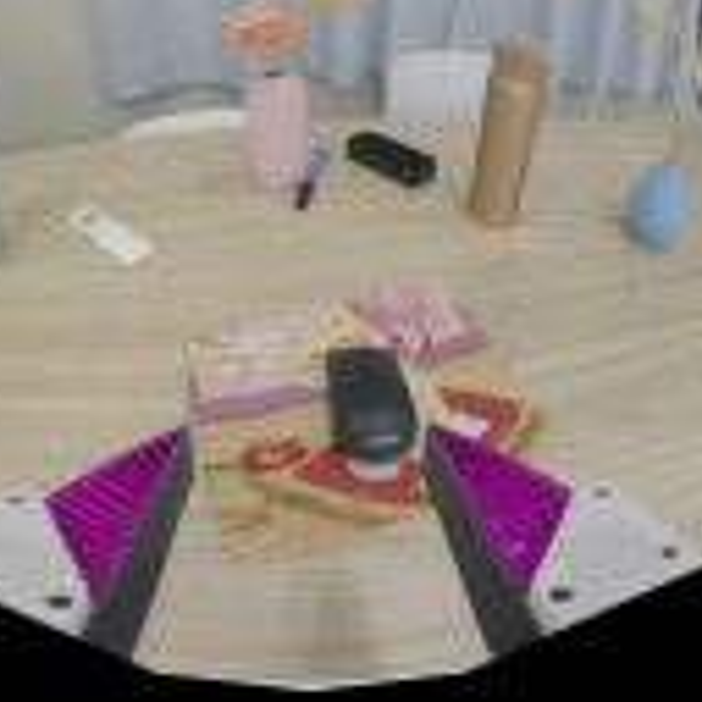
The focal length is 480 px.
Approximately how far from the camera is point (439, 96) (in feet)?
3.296

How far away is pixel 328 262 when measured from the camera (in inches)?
19.11

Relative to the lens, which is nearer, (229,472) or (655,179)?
(229,472)

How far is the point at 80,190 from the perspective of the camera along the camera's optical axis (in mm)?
554

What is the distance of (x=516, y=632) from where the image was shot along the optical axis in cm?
7.6

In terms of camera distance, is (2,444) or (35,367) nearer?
(2,444)

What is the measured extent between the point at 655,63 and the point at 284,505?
1.497 metres

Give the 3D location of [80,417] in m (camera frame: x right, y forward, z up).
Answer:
(-0.213, 0.344, -0.063)

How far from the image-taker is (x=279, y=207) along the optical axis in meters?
0.546

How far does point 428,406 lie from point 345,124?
1.705ft

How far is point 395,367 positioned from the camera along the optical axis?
0.371 metres

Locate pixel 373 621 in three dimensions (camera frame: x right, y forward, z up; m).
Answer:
(0.017, 0.269, -0.173)

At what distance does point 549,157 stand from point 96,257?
0.661 meters

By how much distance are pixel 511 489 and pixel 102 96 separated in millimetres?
1226

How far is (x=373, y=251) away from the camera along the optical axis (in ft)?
1.638

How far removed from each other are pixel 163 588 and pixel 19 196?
576mm

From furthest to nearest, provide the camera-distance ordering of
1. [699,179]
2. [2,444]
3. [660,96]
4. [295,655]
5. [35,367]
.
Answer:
[660,96] > [699,179] > [35,367] > [2,444] > [295,655]

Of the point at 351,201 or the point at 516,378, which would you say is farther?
the point at 351,201

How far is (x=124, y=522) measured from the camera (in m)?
0.105

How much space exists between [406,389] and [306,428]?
3.07 inches

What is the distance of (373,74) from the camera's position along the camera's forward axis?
41.17 inches

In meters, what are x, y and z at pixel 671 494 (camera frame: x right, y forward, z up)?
(0.265, 0.320, -0.135)

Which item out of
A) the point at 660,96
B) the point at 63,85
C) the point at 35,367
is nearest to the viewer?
the point at 35,367
